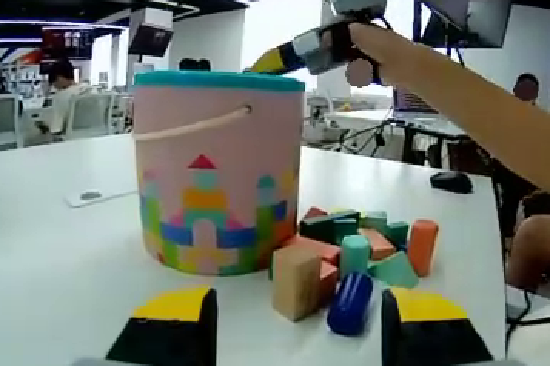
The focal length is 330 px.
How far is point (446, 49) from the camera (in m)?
1.571
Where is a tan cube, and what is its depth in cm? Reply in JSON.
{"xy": [295, 262], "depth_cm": 24.3}
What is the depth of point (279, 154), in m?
0.316
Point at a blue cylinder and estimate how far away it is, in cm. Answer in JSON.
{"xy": [350, 306], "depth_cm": 23.5}
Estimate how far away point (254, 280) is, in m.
0.310
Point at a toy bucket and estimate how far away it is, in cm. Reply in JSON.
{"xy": [216, 134], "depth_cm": 28.3}
